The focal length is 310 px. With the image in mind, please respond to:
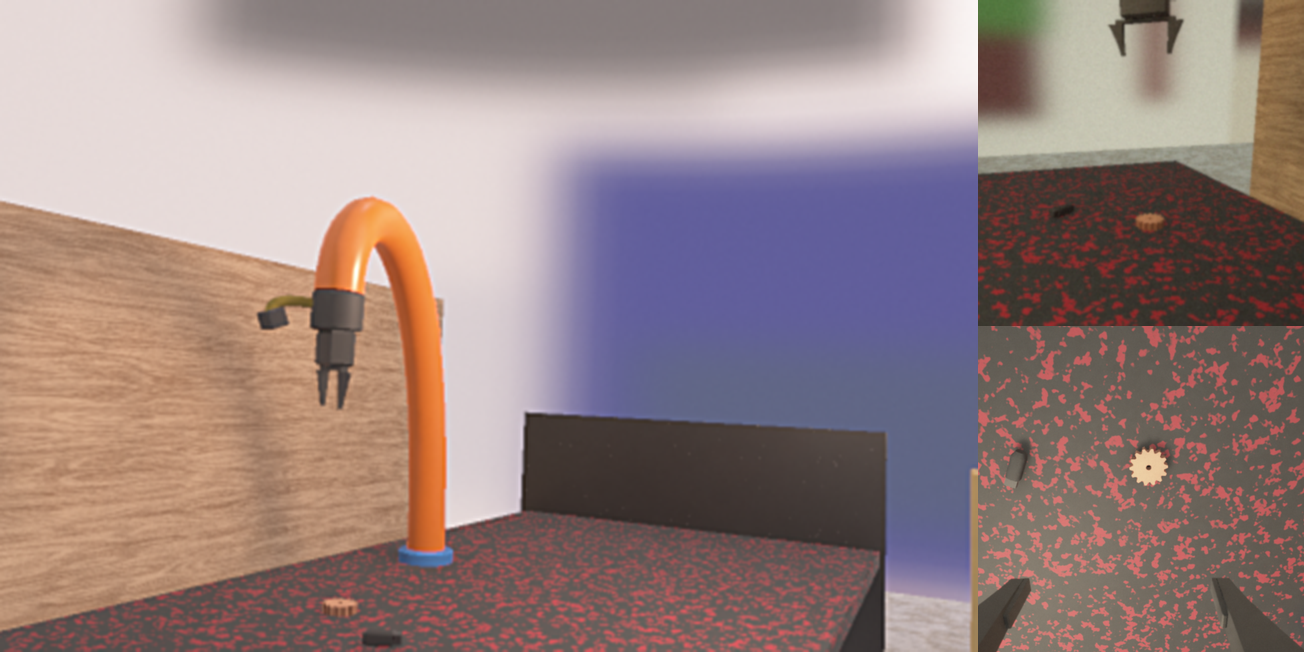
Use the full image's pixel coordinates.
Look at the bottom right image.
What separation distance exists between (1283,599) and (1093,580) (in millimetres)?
272

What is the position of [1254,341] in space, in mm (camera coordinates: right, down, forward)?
(118, -153, 315)

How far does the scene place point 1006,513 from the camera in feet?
1.259

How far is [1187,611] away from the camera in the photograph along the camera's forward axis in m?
0.443

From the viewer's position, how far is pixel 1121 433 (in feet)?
1.146

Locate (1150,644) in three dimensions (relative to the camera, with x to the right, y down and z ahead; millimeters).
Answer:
(14, 234, 465)

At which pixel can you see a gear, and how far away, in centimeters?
[1146,461], 34.9 centimeters

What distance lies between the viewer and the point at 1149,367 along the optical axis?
1.062ft

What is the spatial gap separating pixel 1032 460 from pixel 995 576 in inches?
6.85

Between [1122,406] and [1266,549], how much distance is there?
0.858 feet

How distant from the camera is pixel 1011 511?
383mm

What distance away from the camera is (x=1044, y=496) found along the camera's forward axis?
0.376 m

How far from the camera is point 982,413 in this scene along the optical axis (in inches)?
13.39

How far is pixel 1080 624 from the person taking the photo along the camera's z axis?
44.9 cm

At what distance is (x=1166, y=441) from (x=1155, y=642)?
0.305 metres

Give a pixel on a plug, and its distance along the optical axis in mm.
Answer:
[1015, 467], 345 mm
